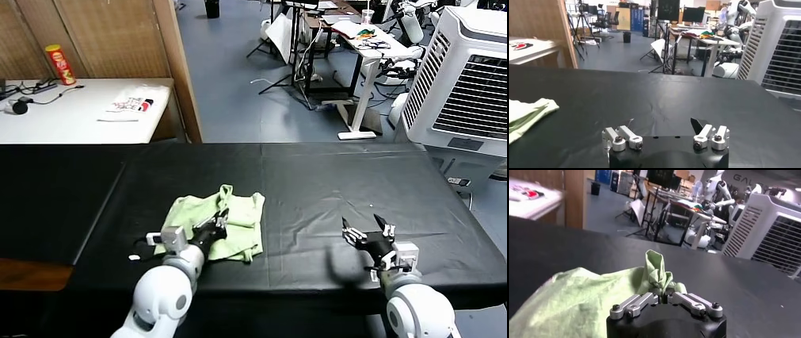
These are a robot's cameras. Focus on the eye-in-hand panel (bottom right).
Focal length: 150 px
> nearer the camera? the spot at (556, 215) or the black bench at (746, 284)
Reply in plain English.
I'd say the black bench at (746, 284).
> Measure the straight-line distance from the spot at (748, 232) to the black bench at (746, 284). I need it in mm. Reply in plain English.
My estimate is 969 millimetres.
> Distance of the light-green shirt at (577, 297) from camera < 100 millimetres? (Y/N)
N
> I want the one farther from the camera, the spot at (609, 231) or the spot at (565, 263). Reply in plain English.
The farther one is the spot at (609, 231).
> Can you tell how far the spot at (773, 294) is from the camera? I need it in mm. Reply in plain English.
The camera is 529 millimetres from the spot at (773, 294).
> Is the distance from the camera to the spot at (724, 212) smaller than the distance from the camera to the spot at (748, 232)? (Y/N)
N
